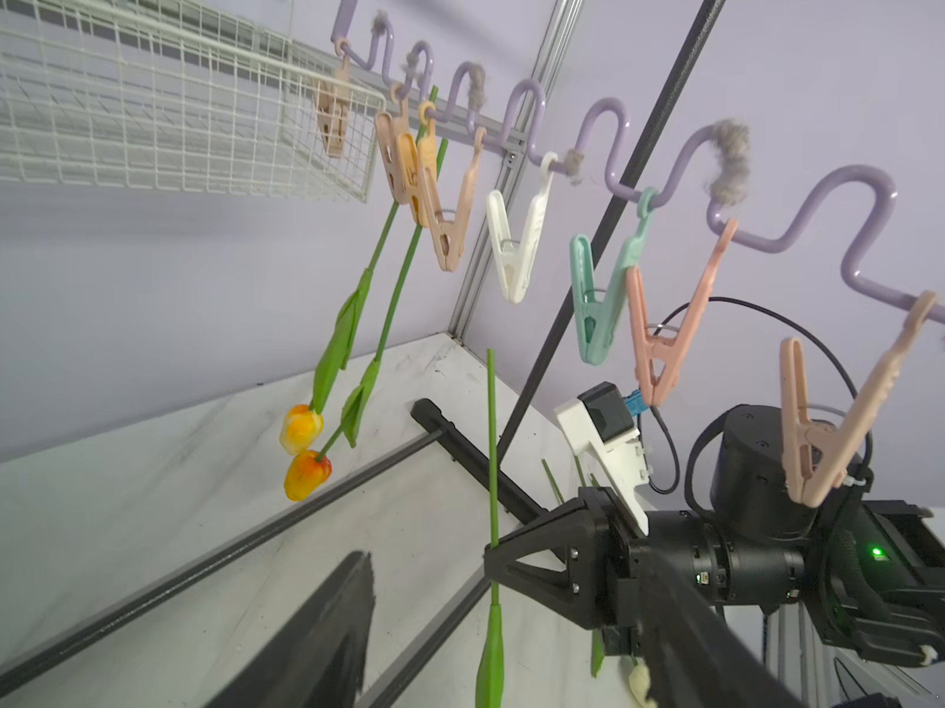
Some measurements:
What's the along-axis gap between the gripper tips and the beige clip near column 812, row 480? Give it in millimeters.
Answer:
70
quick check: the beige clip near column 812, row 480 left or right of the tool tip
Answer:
right
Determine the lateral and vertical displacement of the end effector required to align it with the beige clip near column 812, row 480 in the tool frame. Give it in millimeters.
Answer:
right: 134, down: 41
